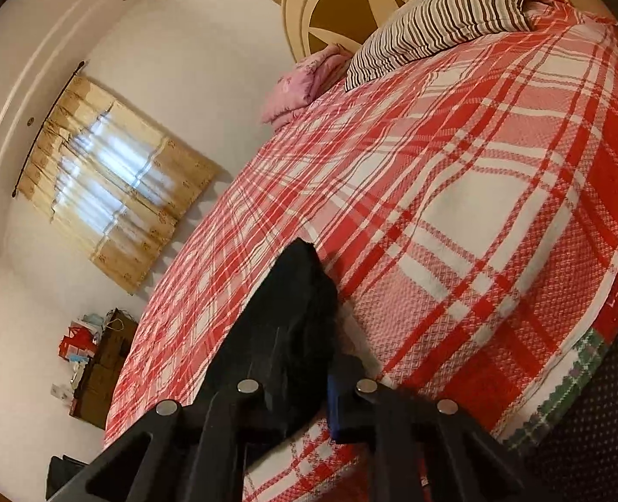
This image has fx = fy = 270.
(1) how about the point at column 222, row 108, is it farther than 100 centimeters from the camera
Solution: Yes.
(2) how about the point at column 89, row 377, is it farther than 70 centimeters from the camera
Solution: Yes.
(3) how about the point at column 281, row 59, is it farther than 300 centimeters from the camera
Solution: No.
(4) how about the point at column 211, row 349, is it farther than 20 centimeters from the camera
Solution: Yes.
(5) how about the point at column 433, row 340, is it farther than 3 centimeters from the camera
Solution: Yes.
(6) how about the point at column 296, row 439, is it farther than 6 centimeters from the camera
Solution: Yes.
